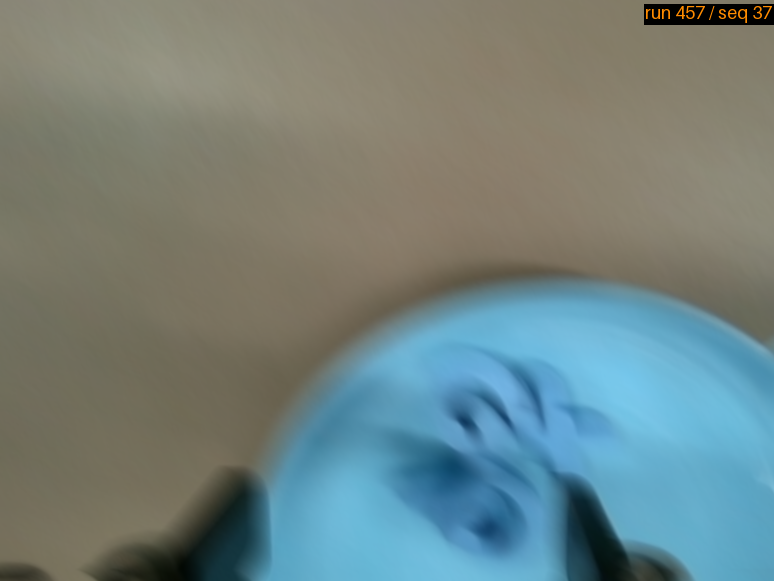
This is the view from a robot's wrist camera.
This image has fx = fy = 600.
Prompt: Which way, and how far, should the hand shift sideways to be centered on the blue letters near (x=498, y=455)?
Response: Right 2.7cm

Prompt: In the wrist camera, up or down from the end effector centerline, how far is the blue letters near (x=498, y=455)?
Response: Up 0.2cm

